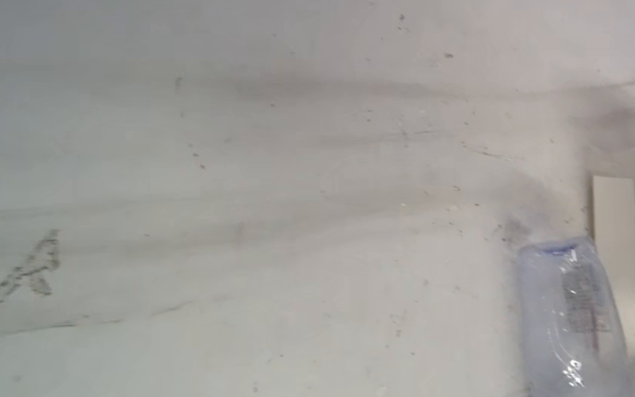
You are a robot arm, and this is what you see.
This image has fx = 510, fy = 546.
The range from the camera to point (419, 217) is 285 mm.
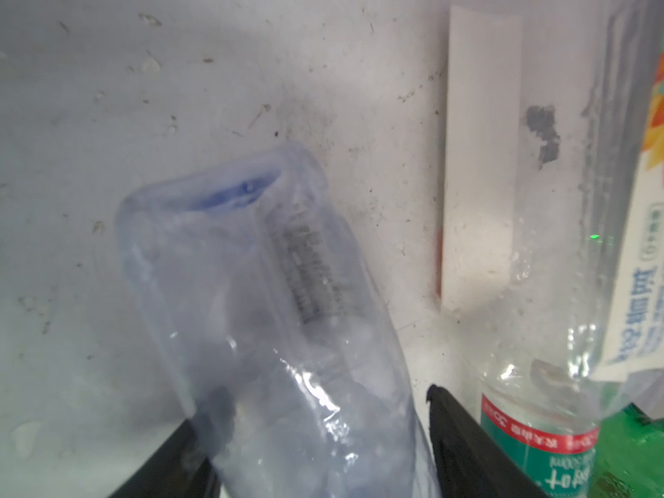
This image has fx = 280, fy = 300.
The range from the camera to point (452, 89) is 111 mm.
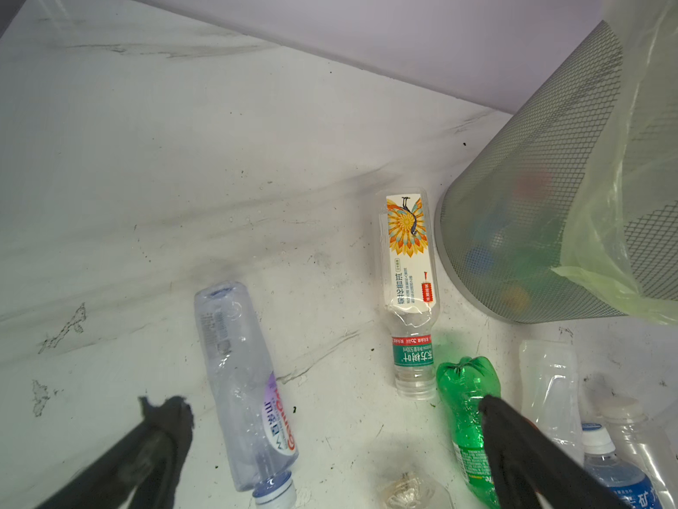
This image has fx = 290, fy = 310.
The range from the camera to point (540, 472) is 72 mm.
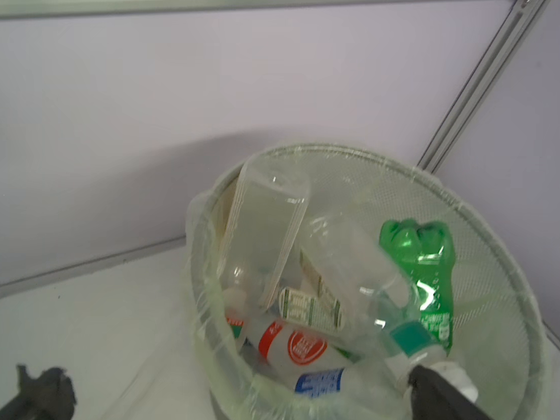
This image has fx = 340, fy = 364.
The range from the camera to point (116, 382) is 436 mm.
